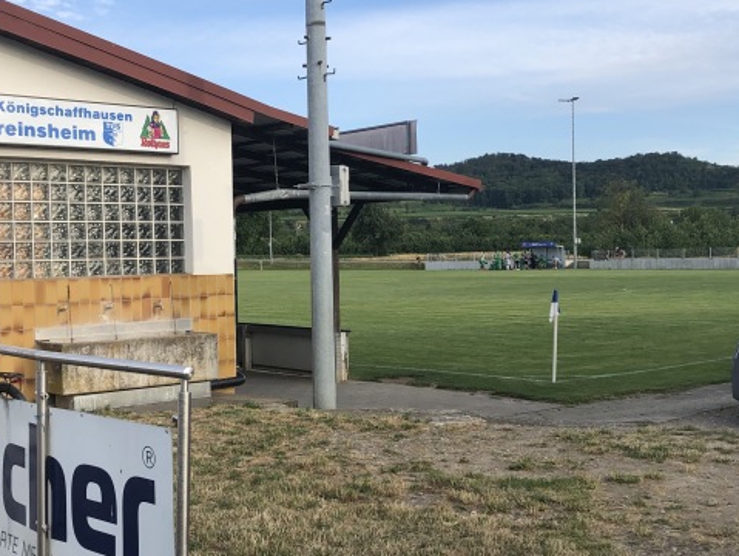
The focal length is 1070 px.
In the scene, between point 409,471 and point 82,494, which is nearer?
point 82,494

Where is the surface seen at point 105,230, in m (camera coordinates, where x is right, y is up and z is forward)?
(-3.16, 0.56, 12.73)

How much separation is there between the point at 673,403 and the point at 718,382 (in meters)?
2.16

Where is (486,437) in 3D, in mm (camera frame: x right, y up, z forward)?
(1054, -1436, 9618)

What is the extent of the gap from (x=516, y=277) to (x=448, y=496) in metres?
57.2

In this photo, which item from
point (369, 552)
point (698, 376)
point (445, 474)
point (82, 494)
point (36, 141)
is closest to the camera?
point (82, 494)

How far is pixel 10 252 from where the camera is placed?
39.2 feet

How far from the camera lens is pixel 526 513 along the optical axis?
6.61 m

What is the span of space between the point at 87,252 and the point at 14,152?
147 cm

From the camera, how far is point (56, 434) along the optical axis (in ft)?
14.2

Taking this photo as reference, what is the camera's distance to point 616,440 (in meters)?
9.21

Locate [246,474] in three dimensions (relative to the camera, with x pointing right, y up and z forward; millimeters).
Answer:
(-916, -1460, 7893)

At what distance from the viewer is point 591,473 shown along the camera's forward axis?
7.88m

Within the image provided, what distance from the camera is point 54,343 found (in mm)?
11880

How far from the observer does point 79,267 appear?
41.0ft

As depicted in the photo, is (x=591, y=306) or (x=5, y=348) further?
(x=591, y=306)

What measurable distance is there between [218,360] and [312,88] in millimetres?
3784

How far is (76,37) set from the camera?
467 inches

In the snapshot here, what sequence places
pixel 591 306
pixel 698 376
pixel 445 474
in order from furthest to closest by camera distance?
pixel 591 306
pixel 698 376
pixel 445 474

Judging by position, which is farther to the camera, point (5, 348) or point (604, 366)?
point (604, 366)

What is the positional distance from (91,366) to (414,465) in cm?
455

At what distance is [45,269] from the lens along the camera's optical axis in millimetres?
12225

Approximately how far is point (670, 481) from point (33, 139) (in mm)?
7763
